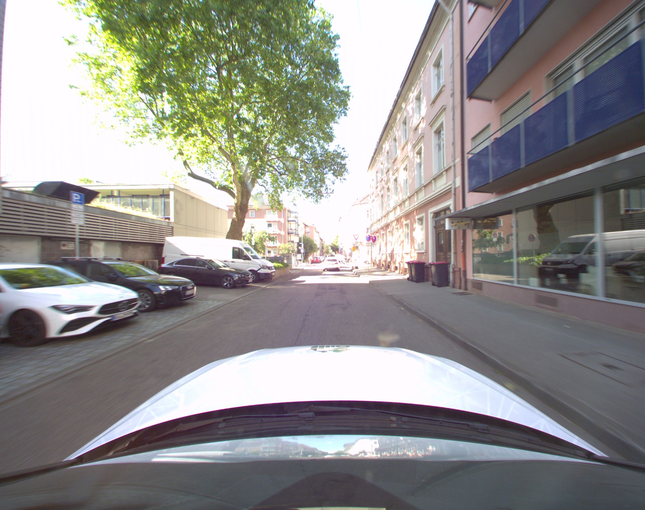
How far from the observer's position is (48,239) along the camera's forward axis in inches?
450

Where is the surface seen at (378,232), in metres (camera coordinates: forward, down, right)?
(25.89, -2.25, 5.55)

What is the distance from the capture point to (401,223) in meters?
17.3

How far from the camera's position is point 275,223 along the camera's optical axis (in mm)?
54029

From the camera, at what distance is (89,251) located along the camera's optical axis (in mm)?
13376

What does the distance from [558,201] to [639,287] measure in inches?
96.9

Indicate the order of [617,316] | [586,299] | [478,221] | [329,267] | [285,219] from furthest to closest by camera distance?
[285,219] → [329,267] → [478,221] → [586,299] → [617,316]

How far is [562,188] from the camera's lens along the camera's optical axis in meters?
4.91

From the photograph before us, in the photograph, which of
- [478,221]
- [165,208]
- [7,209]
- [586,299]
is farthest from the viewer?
[165,208]

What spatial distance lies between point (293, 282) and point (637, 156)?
13759 mm

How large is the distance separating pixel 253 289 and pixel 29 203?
981 centimetres

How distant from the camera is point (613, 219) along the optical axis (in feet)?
21.2

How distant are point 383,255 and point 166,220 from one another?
62.0 feet

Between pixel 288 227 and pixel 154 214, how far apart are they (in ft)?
113

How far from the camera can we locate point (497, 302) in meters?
6.70

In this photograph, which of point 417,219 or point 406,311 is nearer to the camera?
point 406,311

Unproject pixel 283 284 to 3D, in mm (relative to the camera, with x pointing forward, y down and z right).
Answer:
(14372, 1800, -2612)

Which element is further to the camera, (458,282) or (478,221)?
(458,282)

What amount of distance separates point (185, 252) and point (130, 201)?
9.57 meters

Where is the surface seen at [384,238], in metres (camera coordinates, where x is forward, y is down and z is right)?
(23.02, -1.45, 5.46)

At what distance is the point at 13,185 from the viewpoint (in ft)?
34.3

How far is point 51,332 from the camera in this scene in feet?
13.9

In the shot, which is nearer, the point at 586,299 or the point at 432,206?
the point at 586,299
